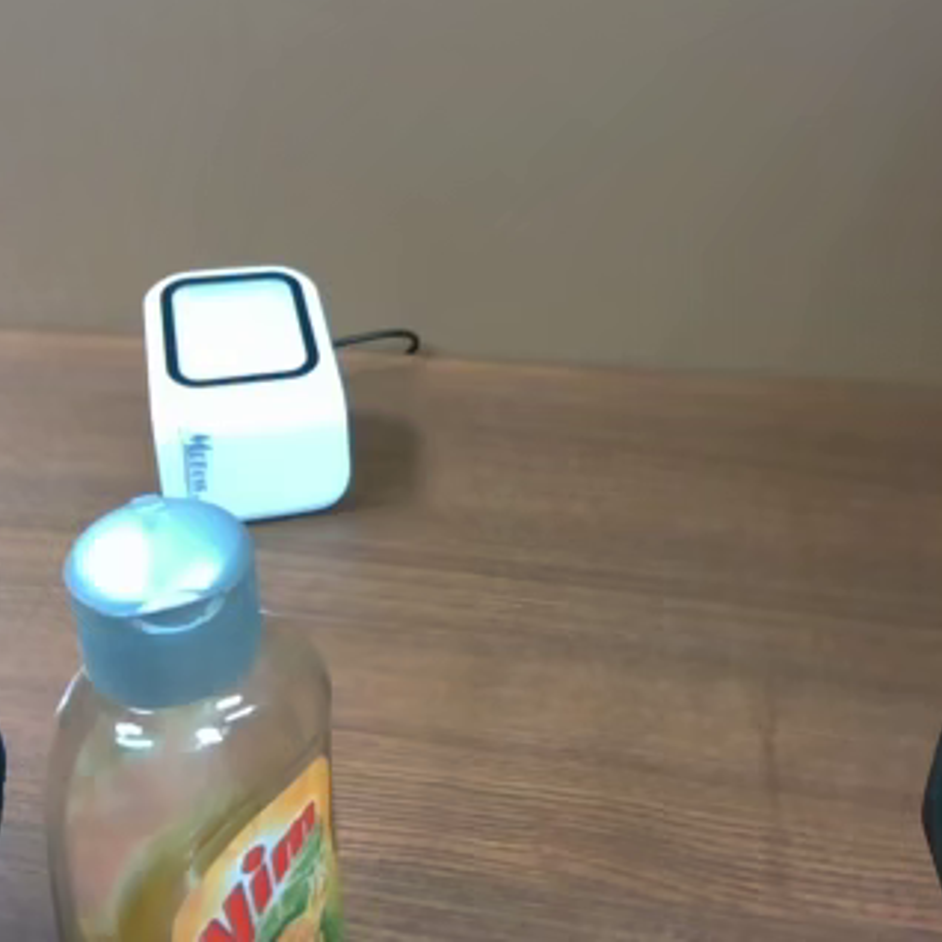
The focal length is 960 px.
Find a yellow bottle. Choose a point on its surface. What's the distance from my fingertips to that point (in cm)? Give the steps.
Where the fingertips would meet: at (462, 759), depth ≈ 9.5 cm
Yellow bottle: at (188, 783), depth ≈ 16.3 cm
Forward = object depth − fingertip depth = 16.3 − 9.5 = 6.8 cm
Right of the fingertips ≈ -4.7 cm
Down from the fingertips ≈ 2.9 cm
Distance = √(forward² + right² + down²) = √(6.8² + (-4.7)² + 2.9²) = 8.8 cm
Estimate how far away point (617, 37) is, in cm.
53.2
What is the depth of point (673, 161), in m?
0.56
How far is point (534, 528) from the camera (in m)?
0.46
